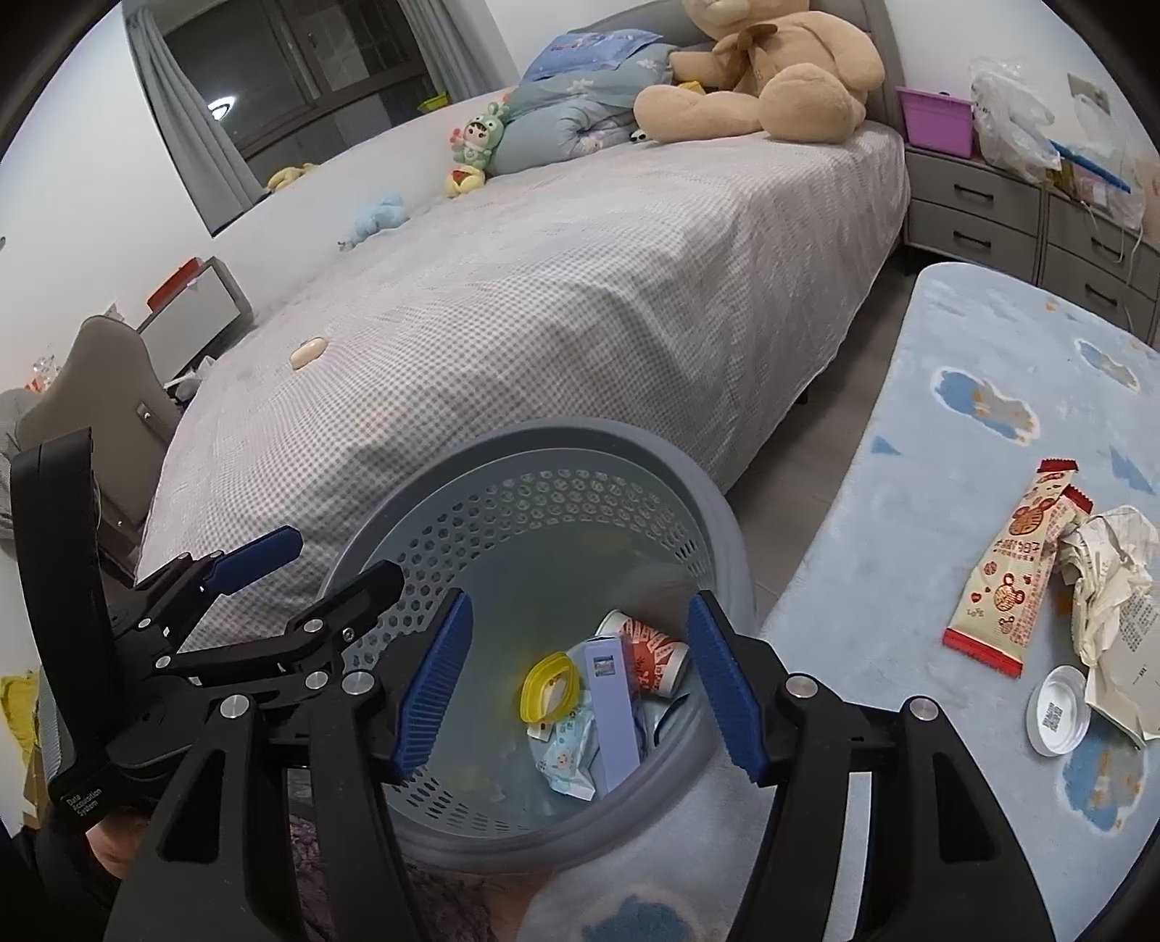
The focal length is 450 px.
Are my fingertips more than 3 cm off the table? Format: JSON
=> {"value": true}
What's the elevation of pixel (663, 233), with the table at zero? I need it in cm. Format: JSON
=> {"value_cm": 2.8}
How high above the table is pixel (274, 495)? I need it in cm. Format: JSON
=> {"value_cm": 3.6}
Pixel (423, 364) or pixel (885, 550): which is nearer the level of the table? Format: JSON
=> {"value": "pixel (885, 550)"}
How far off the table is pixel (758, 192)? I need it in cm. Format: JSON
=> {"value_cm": 2.5}
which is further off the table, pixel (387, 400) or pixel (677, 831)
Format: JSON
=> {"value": "pixel (387, 400)"}
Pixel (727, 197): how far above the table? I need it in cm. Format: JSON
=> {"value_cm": 3.3}
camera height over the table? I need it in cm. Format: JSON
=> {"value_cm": 18.6}
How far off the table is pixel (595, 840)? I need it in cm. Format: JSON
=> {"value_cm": 1.6}
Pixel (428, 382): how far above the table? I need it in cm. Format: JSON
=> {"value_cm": 3.0}
